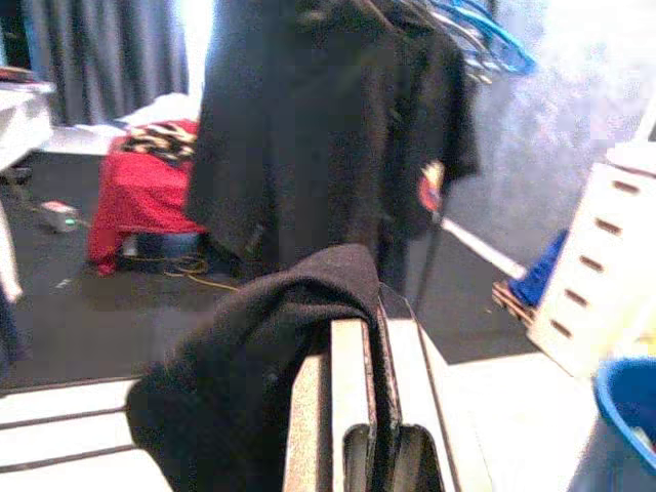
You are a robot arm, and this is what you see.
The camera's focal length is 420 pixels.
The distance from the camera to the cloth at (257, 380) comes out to 8.7cm.
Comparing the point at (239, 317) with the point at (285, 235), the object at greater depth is the point at (285, 235).
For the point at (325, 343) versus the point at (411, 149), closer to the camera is the point at (325, 343).
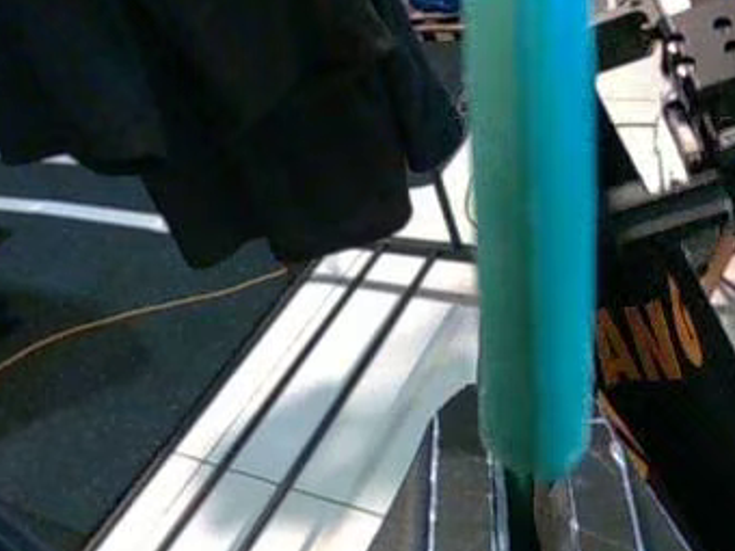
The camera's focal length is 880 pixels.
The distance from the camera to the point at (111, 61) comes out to 80.6cm.
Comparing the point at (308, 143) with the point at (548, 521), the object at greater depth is the point at (308, 143).
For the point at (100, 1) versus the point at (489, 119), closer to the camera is the point at (489, 119).
